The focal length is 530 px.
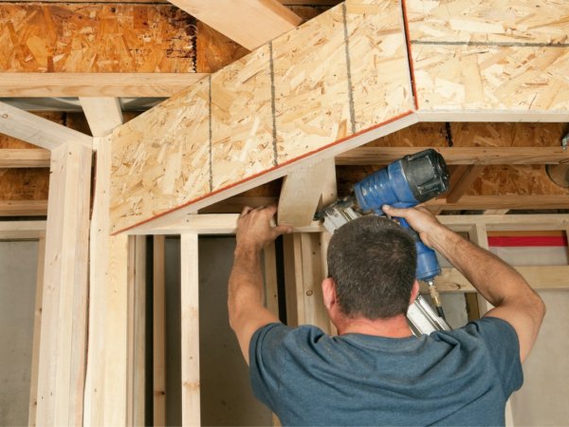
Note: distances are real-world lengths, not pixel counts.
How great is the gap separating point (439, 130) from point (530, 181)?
2.89ft

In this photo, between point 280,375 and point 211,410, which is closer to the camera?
point 280,375

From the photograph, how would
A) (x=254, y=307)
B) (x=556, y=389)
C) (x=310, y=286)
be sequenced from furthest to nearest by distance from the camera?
(x=556, y=389) → (x=310, y=286) → (x=254, y=307)

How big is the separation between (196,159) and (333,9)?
0.55 metres

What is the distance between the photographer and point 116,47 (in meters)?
1.52

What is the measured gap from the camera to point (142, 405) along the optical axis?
248cm

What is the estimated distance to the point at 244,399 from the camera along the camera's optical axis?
3.56 meters

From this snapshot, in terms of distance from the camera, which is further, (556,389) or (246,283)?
(556,389)

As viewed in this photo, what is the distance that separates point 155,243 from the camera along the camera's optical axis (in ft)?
9.77

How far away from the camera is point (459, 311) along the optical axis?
358cm

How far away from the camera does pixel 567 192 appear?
9.02ft

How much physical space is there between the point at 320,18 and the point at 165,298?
2620 millimetres

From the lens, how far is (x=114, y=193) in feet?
5.81

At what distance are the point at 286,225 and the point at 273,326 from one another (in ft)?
2.03

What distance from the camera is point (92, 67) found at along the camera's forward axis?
4.90 ft

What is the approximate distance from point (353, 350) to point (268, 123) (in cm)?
61

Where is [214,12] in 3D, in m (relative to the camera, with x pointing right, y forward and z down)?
(-0.17, 1.30, -0.49)

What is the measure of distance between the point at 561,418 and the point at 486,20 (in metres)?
3.08

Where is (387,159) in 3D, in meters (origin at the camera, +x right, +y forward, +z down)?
(0.44, 2.25, -0.23)

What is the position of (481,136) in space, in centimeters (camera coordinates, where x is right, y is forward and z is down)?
(82, 221, -32)

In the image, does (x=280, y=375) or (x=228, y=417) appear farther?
(x=228, y=417)

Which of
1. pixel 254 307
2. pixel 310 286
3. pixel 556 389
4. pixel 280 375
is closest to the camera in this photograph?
pixel 280 375

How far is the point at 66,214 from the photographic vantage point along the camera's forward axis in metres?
1.70
